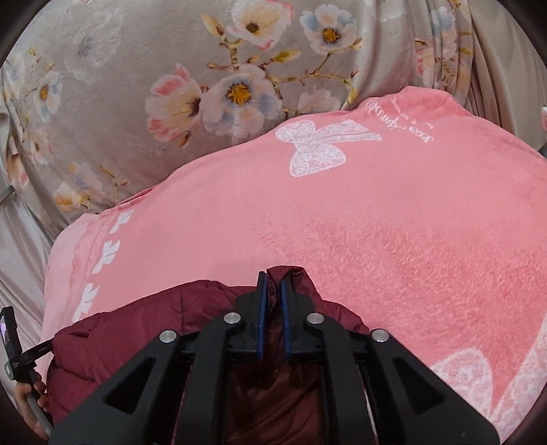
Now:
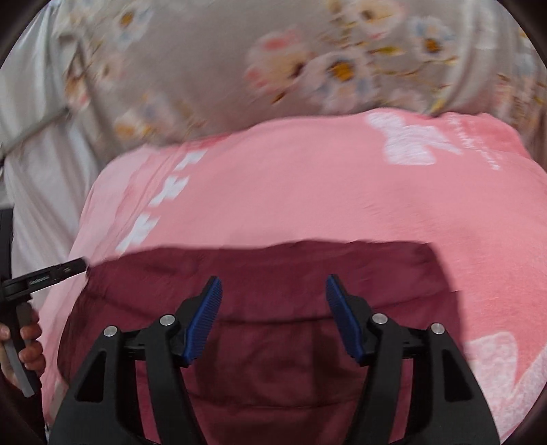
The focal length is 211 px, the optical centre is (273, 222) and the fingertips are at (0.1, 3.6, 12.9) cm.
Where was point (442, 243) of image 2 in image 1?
[352, 258]
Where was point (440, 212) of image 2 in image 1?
[351, 218]
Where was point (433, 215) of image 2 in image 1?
[342, 225]
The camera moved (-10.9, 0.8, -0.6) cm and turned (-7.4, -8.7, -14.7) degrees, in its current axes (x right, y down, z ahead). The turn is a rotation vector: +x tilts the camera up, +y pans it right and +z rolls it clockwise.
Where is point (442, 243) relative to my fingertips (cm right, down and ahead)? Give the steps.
In image 1: (352, 258)
Lens distortion: too large to triangulate
Depth ~ 20.1 cm
Right of the camera ~ 21.3 cm
Down from the camera ~ 2.6 cm
From the fingertips = (right, down, depth) - fingertips = (21.3, 2.6, 20.1) - (0.1, 3.6, 12.9) = (21.2, -1.0, 7.2) cm
Would closing now pinch that exact spot? no
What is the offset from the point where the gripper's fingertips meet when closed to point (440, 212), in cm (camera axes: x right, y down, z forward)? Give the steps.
In image 1: (351, 218)
Lens distortion: too large to triangulate
Depth ~ 23.3 cm
Right of the camera ~ 24.3 cm
Down from the camera ~ -1.4 cm
From the fingertips = (right, down, depth) - fingertips = (24.3, -1.4, 23.3) - (0.1, 3.6, 12.9) = (24.2, -5.0, 10.4) cm
Would closing now pinch that exact spot? no
